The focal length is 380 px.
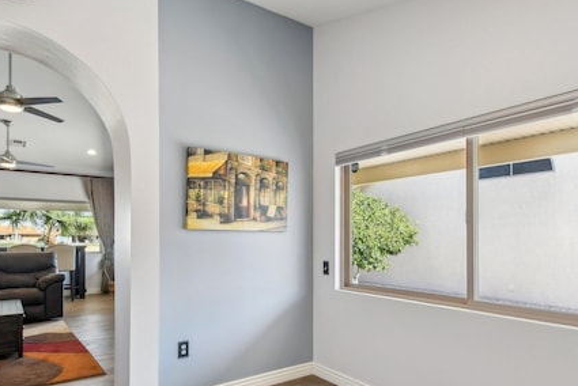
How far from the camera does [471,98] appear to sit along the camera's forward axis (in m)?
2.38

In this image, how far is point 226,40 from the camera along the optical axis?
123 inches

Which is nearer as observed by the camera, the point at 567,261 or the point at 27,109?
the point at 567,261

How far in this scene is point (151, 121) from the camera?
241cm

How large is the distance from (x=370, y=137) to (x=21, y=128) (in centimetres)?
528

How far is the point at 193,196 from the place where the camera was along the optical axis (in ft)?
9.29

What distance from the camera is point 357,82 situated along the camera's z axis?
3194 millimetres

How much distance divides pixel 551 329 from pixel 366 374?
4.70 feet

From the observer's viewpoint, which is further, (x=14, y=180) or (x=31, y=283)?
(x=14, y=180)

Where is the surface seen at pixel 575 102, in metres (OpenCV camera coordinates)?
(1.48, -0.46, 1.92)

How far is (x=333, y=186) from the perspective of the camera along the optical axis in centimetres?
332

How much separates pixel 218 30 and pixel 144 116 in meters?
1.10

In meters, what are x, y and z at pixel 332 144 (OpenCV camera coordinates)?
(0.39, -0.41, 3.37)

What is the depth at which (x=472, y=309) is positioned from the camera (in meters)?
2.28

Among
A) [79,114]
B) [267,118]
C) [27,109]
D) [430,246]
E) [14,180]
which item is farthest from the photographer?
[14,180]

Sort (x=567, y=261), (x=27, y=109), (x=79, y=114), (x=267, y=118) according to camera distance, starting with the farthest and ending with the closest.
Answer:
(x=79, y=114), (x=27, y=109), (x=267, y=118), (x=567, y=261)

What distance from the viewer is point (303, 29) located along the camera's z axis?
359cm

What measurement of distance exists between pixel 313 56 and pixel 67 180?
6.69 meters

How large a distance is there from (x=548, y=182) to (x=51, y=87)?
16.1 ft

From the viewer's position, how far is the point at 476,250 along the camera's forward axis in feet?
7.73

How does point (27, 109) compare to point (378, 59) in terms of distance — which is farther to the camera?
point (27, 109)

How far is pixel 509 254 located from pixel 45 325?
5863 millimetres

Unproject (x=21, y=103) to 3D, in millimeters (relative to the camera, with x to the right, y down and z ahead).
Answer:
(-2518, -815, 3804)
